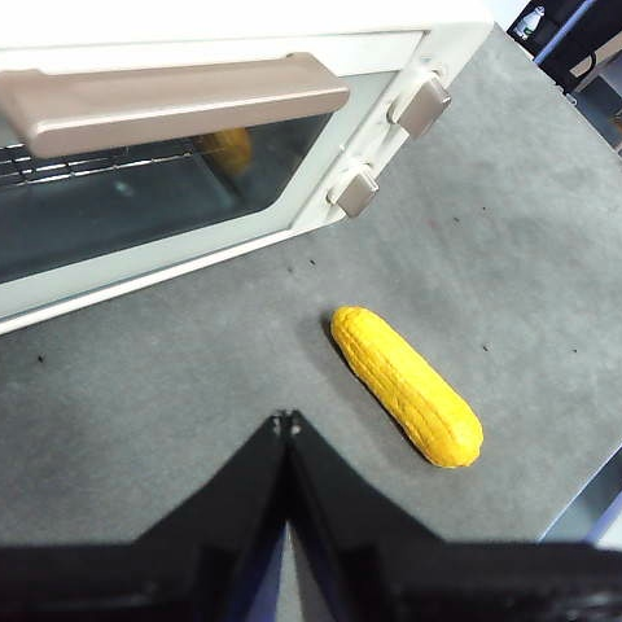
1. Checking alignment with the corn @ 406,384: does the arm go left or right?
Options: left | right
right
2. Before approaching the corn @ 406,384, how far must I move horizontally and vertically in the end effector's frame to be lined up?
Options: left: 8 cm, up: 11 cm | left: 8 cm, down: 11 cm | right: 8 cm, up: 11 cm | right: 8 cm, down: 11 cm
right: 8 cm, down: 11 cm
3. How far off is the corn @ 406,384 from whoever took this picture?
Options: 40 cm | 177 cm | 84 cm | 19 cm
40 cm
